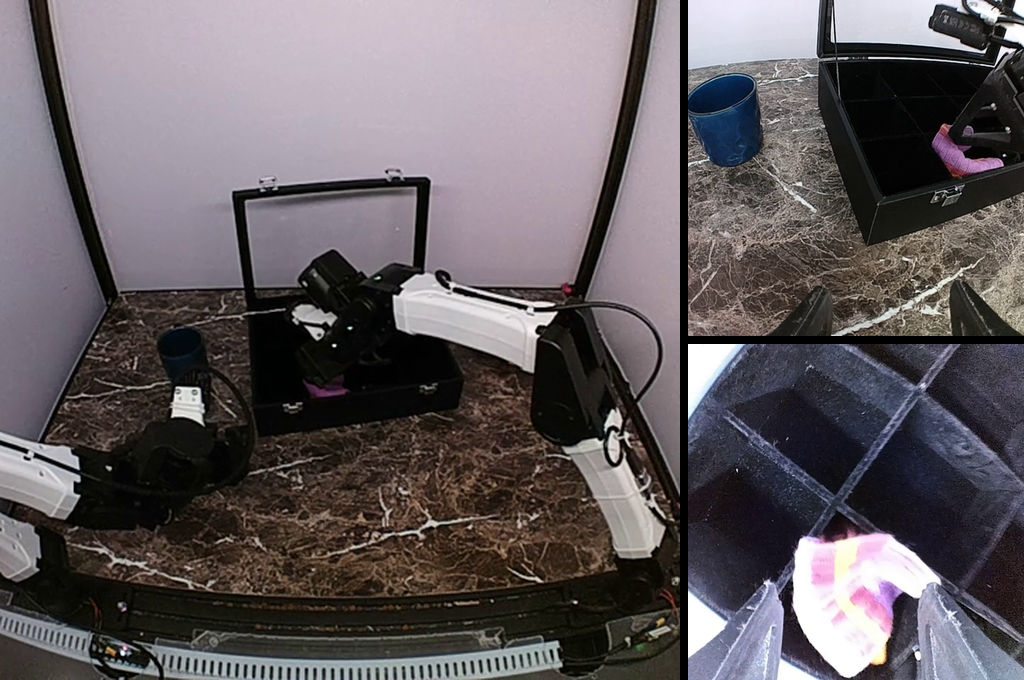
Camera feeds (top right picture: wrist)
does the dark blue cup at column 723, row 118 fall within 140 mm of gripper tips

No.

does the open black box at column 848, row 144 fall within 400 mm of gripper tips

Yes.

